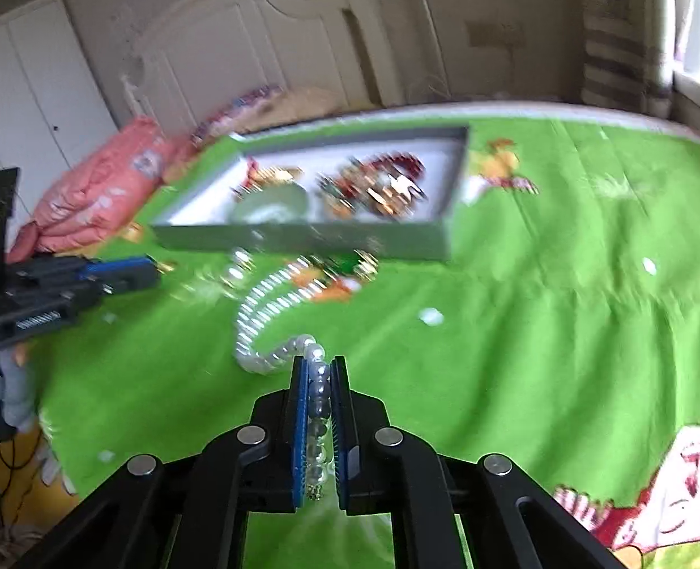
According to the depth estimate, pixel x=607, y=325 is 141 millimetres from the camera.
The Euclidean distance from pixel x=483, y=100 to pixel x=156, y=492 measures 1135 millimetres.
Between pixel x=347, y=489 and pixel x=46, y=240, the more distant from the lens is pixel x=46, y=240.
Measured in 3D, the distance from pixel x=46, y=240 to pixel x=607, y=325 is 1611 millimetres.
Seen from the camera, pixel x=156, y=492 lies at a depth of 52 millimetres.
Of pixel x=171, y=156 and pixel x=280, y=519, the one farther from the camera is pixel x=171, y=156.
